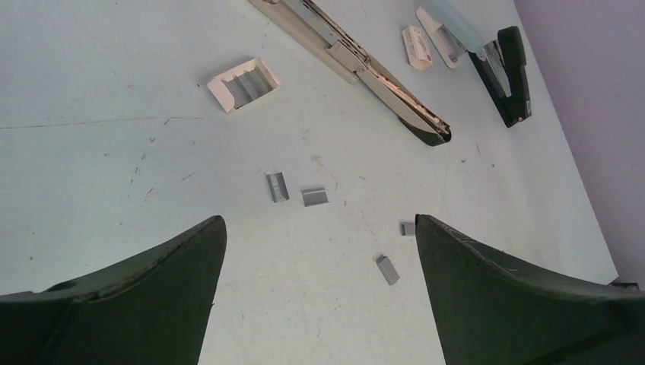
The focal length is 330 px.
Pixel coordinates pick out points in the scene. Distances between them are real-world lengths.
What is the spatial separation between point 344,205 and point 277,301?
0.113 meters

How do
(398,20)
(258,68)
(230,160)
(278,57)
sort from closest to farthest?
(230,160) < (258,68) < (278,57) < (398,20)

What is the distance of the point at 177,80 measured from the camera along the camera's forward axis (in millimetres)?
274

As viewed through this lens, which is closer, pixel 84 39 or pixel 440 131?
pixel 84 39

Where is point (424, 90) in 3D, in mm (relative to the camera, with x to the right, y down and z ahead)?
(139, -130, 452)

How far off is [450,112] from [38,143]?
0.457m

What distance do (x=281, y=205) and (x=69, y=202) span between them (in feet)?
0.499

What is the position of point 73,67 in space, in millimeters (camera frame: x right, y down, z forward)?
(-183, -85, 236)

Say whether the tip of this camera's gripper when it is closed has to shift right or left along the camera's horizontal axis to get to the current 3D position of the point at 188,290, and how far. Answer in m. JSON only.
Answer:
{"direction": "left", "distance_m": 0.043}

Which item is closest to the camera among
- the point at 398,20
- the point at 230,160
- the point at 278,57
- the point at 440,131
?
the point at 230,160

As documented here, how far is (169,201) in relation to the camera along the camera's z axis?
0.246 meters

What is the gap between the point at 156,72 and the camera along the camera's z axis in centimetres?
26.6

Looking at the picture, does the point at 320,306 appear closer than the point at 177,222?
No

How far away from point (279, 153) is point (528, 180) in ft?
1.441

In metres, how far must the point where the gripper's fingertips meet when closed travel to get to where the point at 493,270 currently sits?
0.080

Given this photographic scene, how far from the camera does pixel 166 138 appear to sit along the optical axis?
25.6 centimetres

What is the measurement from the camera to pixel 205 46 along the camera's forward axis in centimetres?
29.6

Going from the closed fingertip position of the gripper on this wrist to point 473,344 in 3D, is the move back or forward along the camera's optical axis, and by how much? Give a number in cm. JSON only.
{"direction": "back", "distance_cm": 5.6}

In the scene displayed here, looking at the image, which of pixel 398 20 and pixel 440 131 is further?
pixel 398 20

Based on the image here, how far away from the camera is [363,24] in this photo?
1.382 ft

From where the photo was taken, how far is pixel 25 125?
0.213 meters

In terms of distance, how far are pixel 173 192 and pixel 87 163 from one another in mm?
58

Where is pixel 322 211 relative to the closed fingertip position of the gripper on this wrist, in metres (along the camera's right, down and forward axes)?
(0.000, 0.008, 0.163)

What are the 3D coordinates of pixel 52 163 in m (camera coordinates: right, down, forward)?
(-0.180, -0.013, 0.215)

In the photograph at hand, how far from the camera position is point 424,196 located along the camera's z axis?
0.391m

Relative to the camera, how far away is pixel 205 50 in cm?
29.5

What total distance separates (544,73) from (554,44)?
60 mm
